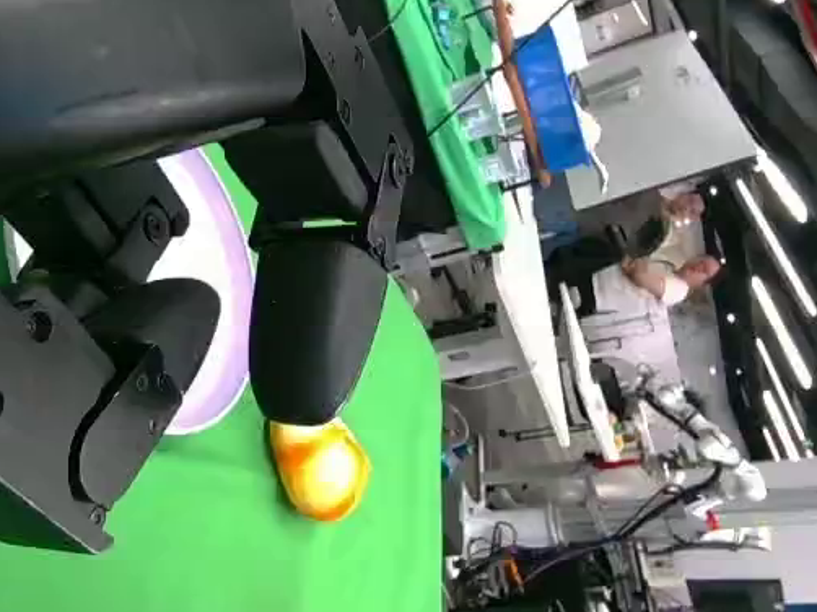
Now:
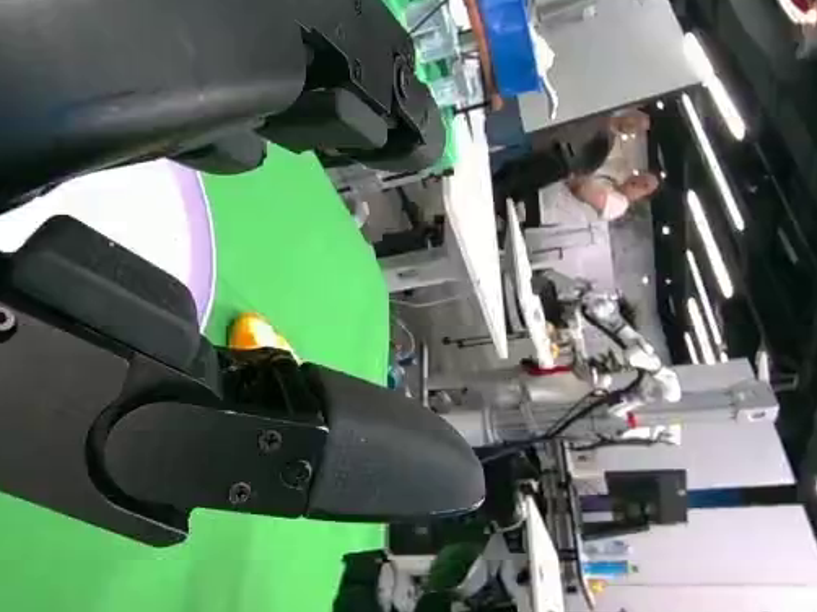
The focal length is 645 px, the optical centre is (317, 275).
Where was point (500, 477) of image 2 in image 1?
[566, 583]
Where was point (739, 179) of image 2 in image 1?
[806, 264]
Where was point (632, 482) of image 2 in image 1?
[719, 593]
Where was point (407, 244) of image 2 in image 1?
[459, 329]
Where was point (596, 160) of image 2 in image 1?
[651, 244]
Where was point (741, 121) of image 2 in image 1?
[801, 203]
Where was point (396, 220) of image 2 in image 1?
[446, 309]
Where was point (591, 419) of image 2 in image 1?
[666, 518]
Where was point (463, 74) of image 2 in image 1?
[509, 153]
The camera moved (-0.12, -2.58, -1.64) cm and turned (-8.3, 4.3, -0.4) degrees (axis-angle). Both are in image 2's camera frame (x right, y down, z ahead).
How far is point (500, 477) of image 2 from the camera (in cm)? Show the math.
Match in image 1: (566, 583)
Lens distortion: small
Without the rotation = (566, 583) rotated by (8.3, -4.3, 0.4) degrees = (498, 470)
Parallax in y = 470 - 477 = -7 px, too small to triangulate
Estimated depth ≈ 301.2 cm
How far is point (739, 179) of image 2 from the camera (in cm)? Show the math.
Match in image 1: (806, 264)
Lens distortion: too large to triangulate
Estimated depth ≈ 480.5 cm
